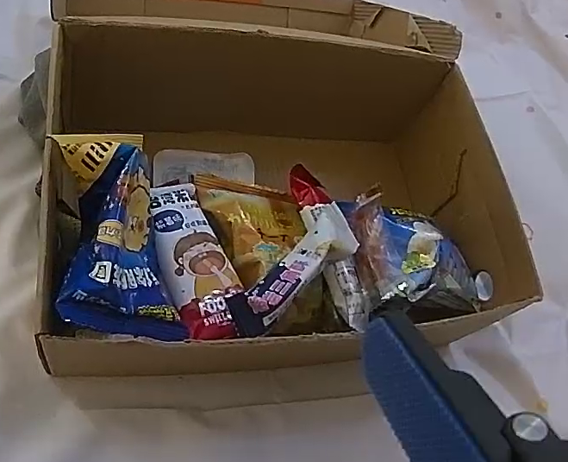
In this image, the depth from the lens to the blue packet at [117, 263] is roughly 8.4 inches.
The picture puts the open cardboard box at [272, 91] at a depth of 14.0 inches.
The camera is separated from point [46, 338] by 7.6 inches.
